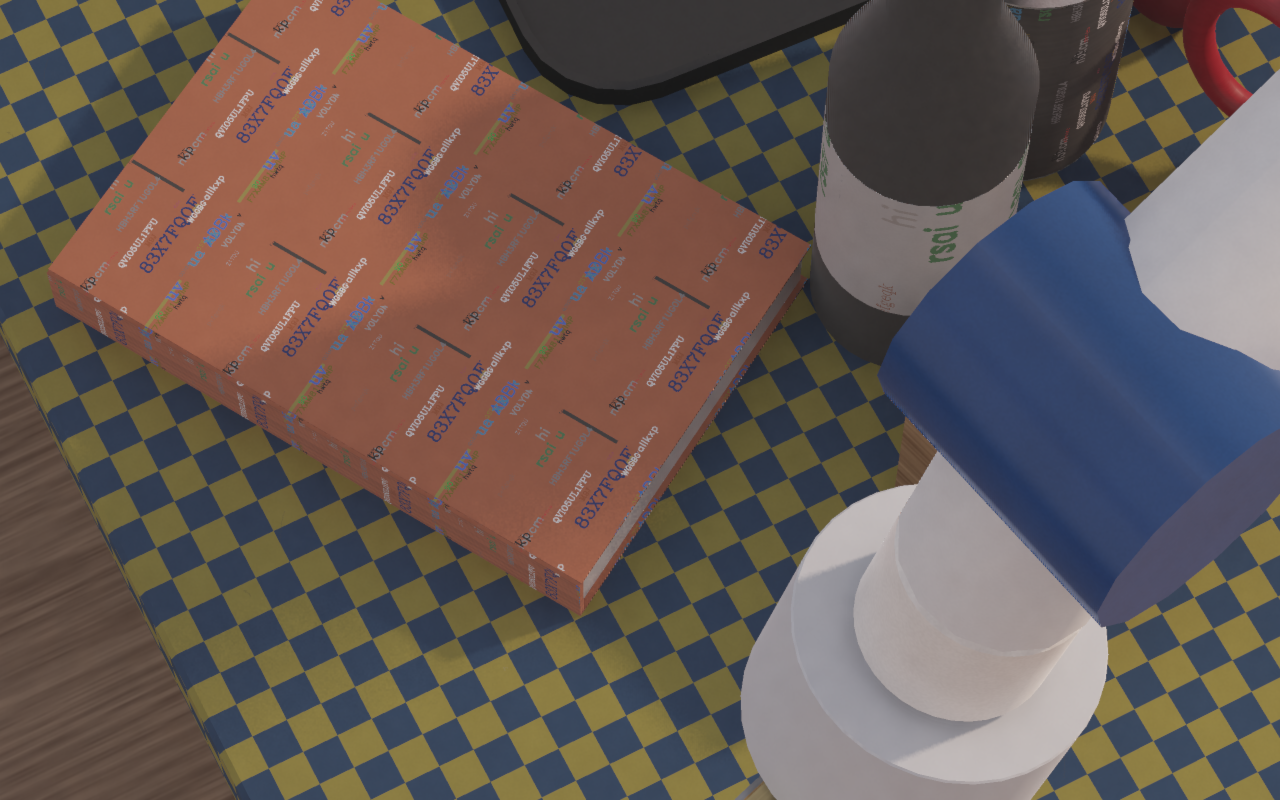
Estimate how far pixel (1276,502) lies from pixel (592,233) in the physical scene. Tell me briefly.
Close to 0.23 metres.
distance camera the book at (433,283)
Tell me briefly.
About 1.35 metres.
Distance between pixel (1137,608) and the book at (433,283) please
Tell me briefly.
They're about 0.51 metres apart.
What's the distance to pixel (1276,502) from the camera position? Tell me briefly.
Around 1.35 metres.
Give me the direct distance from pixel (1193,203) to pixel (715,26). Tell me briefly.
~0.57 metres
the depth at pixel (1137,608)? Tell me briefly.
The depth is 0.87 metres.
I'd like the distance from the camera to pixel (715,26). Tell me briefly.
Depth: 1.41 metres.
